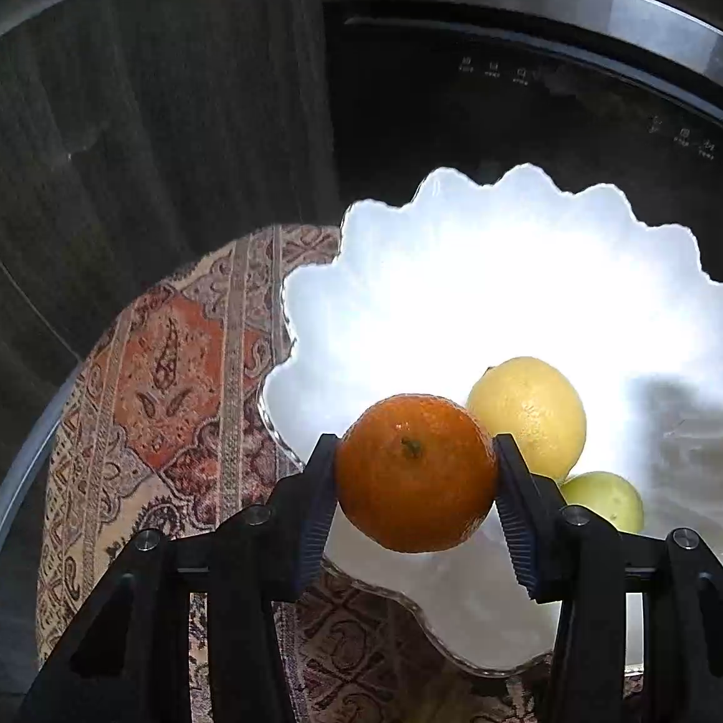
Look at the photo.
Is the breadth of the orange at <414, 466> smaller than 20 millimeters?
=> No
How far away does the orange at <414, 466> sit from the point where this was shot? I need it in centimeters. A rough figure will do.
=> I'd estimate 9 centimeters.
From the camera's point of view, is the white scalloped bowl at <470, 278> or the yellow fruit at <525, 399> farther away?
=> The white scalloped bowl is farther.
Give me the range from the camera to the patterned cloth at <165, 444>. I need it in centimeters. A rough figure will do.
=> Somewhere near 19 centimeters.
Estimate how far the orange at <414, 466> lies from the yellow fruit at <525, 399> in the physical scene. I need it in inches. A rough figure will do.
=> About 3 inches, straight-line.
